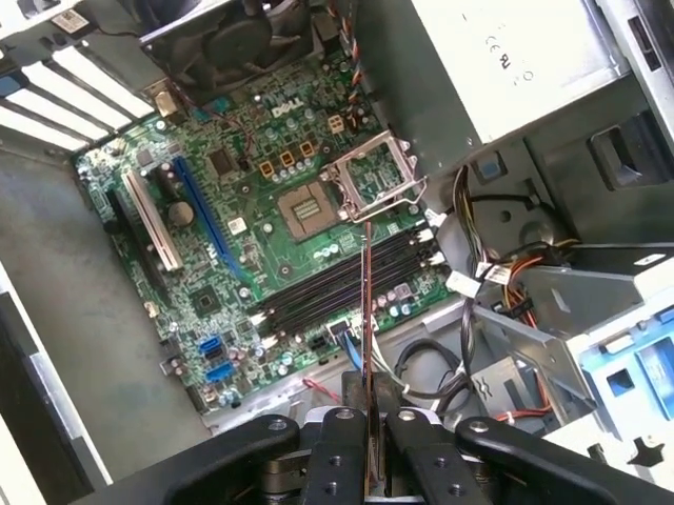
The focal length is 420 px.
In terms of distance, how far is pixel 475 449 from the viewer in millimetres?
102

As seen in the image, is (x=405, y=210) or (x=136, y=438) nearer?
(x=136, y=438)

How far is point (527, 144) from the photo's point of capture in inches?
14.03

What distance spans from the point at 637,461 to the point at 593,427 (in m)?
0.028

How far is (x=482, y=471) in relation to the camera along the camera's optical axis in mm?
101

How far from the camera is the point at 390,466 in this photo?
0.108 metres

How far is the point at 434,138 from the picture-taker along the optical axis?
26.6 centimetres

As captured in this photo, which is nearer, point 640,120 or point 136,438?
point 640,120

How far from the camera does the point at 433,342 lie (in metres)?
0.356

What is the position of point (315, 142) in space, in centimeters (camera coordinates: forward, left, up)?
(34.3, 1.8, 9.4)

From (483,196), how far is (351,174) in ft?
0.373

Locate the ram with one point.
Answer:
(368,305)

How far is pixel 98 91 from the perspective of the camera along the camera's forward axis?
0.921 ft

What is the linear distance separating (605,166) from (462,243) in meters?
0.156

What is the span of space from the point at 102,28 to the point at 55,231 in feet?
0.482

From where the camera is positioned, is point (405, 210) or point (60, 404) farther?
point (405, 210)

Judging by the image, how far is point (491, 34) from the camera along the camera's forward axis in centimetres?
20.4

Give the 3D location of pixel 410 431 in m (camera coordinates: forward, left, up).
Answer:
(0.109, -0.019, -0.046)
